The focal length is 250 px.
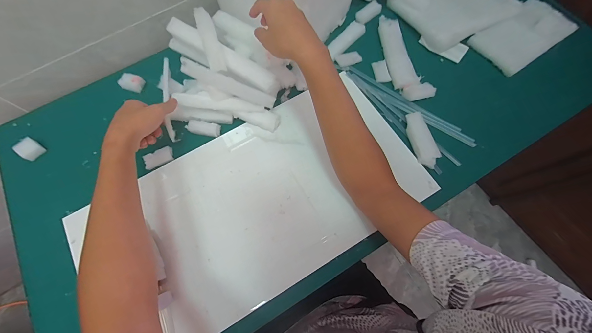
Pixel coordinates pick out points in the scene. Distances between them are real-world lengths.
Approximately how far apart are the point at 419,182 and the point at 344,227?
0.533ft

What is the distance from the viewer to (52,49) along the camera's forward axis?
0.510 meters

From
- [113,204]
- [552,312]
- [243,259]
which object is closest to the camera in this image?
[552,312]

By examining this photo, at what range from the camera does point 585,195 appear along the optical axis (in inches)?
32.01

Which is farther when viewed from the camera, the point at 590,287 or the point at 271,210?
the point at 590,287

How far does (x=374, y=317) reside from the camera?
45.5 centimetres

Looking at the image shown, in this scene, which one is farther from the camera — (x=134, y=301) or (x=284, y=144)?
(x=284, y=144)

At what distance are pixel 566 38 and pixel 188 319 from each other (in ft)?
2.981

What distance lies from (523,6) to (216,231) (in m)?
0.788

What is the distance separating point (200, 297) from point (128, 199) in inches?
7.53

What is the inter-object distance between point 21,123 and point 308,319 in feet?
2.361

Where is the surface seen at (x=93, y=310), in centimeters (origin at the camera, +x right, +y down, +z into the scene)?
(-20.0, 14.3, 24.9)

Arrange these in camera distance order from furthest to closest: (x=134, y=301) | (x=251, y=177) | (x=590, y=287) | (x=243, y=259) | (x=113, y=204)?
(x=590, y=287) → (x=251, y=177) → (x=243, y=259) → (x=113, y=204) → (x=134, y=301)

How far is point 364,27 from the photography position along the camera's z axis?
0.571m

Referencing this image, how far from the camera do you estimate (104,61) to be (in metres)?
0.590

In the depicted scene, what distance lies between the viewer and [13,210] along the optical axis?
46.3 centimetres

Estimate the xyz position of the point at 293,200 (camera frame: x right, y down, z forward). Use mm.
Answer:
(-5, 61, 447)

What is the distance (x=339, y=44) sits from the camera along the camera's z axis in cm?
55.5

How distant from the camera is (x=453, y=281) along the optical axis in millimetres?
262

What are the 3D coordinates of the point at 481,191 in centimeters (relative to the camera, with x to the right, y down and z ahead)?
(86.4, 11.6, 117.7)

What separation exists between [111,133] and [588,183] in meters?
1.248

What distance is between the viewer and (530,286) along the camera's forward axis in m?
0.223
